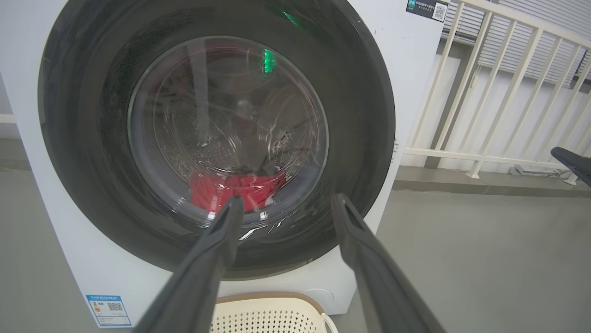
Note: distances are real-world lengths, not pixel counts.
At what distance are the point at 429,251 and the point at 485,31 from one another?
1.29 metres

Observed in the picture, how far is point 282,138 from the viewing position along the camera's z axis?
41.8cm

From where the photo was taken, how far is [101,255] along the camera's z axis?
401 mm

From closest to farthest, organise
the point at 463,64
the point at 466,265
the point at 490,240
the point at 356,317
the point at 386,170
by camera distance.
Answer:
the point at 386,170 → the point at 356,317 → the point at 466,265 → the point at 490,240 → the point at 463,64

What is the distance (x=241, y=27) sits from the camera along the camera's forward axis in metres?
0.27

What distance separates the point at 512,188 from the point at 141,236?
2199mm

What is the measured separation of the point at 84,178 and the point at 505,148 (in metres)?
2.29

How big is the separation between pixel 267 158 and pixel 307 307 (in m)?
0.34

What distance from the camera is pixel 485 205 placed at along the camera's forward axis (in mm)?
1413

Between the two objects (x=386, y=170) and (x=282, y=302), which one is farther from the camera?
(x=282, y=302)

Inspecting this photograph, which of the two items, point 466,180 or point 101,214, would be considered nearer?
point 101,214

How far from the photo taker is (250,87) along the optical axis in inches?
14.18

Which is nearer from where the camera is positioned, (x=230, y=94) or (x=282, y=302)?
(x=230, y=94)

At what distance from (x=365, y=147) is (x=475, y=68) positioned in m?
1.61

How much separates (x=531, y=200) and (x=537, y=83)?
2.660ft

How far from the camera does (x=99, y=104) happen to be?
286 mm

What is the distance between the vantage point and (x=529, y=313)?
697 millimetres

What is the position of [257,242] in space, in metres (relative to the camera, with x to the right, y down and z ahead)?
(-0.070, 0.116, 0.412)

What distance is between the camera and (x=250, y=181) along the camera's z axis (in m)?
0.47

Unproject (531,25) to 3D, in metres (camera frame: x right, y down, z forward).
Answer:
(1.339, -0.873, 1.183)

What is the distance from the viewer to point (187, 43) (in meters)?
0.29

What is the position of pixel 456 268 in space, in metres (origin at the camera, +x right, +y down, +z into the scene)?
(0.622, 0.345, 0.860)

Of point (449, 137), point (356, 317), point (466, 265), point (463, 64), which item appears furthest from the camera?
point (449, 137)
